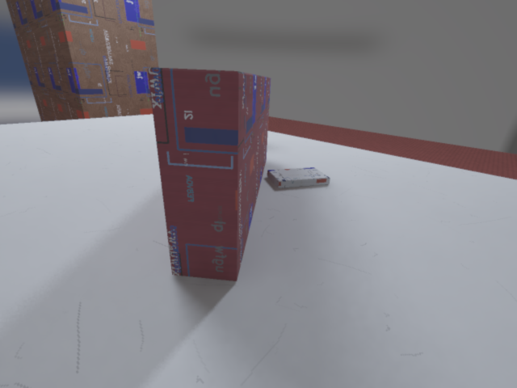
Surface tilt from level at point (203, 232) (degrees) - 90 degrees
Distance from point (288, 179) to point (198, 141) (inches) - 7 inches
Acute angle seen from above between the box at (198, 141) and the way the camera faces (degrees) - 4 degrees
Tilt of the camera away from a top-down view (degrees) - 66 degrees
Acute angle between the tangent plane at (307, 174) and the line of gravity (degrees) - 90 degrees
